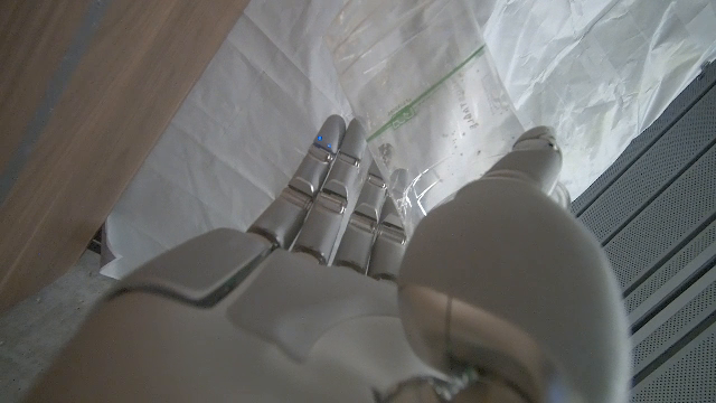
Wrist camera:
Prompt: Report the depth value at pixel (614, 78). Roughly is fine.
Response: Looks like 58 cm.

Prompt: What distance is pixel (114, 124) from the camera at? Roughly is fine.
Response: It's about 38 cm away.

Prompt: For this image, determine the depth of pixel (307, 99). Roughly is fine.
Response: It's roughly 52 cm from the lens.

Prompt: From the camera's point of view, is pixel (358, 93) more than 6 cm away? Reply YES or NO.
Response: YES

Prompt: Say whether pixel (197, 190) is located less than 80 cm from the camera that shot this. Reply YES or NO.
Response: YES

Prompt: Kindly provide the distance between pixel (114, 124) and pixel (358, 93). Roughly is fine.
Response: About 45 cm apart.

